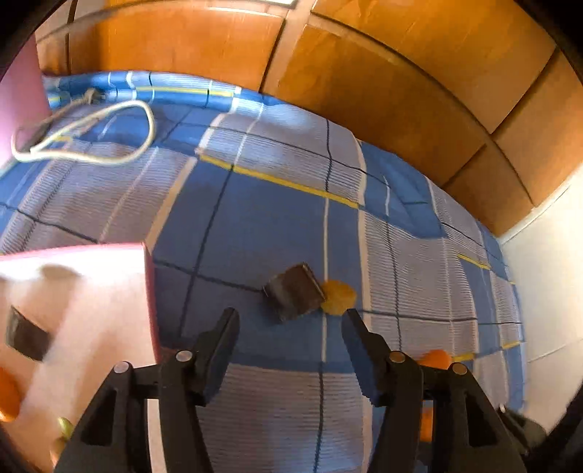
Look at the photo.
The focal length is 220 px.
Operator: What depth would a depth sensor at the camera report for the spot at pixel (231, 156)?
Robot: It's about 19.5 cm away.
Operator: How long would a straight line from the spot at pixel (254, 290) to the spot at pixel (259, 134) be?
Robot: Around 16.6 cm.
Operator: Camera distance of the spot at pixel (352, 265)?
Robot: That's 19.0 cm.
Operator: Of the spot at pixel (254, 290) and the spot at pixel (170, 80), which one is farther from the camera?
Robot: The spot at pixel (170, 80), by depth.
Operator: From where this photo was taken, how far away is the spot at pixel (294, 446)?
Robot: 10.2 cm.
